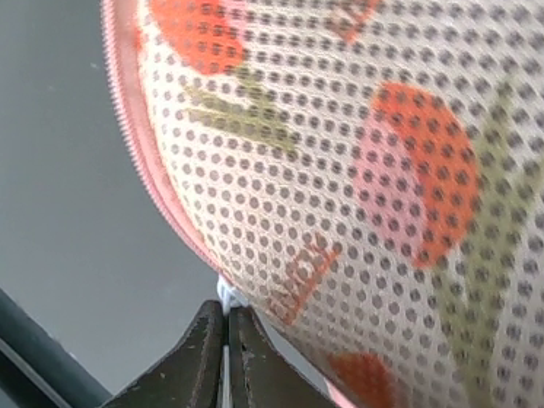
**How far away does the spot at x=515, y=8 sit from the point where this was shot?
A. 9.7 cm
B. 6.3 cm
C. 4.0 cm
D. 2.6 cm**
A

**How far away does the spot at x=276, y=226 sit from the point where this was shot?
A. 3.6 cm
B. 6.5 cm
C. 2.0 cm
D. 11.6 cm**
D

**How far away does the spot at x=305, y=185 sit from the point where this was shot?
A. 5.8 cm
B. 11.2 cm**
B

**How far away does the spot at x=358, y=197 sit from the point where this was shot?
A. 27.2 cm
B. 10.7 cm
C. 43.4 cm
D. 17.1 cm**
B

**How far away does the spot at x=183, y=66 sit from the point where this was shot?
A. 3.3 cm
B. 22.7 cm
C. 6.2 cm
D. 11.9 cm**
D

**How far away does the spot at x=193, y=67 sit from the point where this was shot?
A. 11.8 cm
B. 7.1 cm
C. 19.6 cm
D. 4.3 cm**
A

